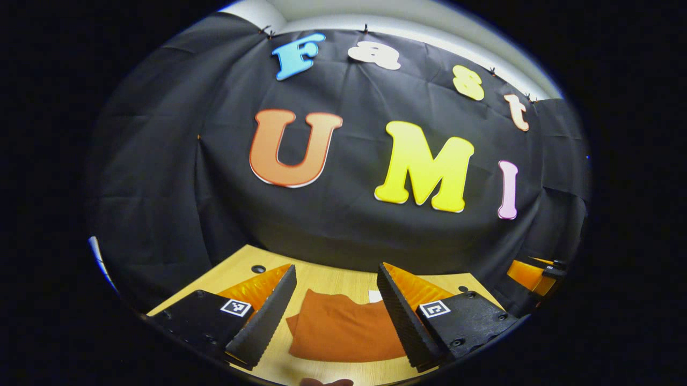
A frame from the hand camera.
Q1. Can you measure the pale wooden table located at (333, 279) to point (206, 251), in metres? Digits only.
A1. 0.597

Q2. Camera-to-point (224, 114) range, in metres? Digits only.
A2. 0.448

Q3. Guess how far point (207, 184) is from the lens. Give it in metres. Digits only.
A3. 0.498

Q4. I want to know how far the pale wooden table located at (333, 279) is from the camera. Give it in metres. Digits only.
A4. 0.522

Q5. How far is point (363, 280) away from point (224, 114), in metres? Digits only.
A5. 0.855

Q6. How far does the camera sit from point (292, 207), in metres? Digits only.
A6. 0.510

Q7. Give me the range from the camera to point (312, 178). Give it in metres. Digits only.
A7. 0.493

